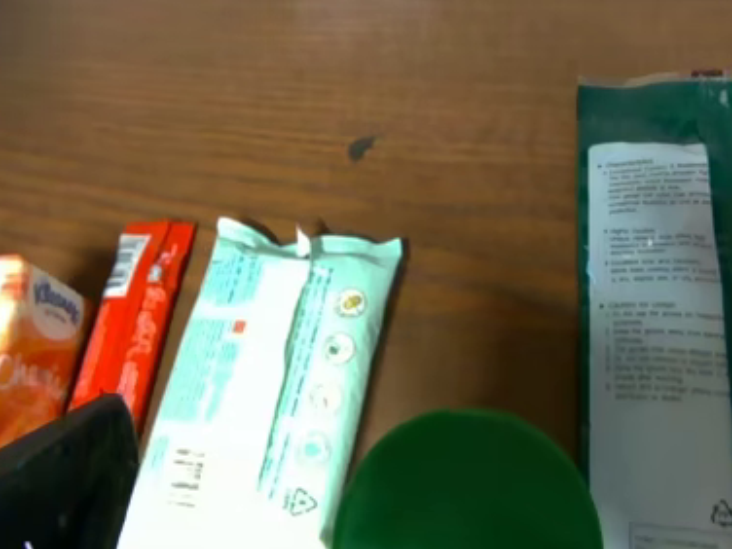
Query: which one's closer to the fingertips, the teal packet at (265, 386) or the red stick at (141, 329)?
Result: the teal packet
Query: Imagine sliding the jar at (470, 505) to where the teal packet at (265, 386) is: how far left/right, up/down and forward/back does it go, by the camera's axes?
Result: left by 7.3 centimeters, up by 0.7 centimeters, forward by 8.2 centimeters
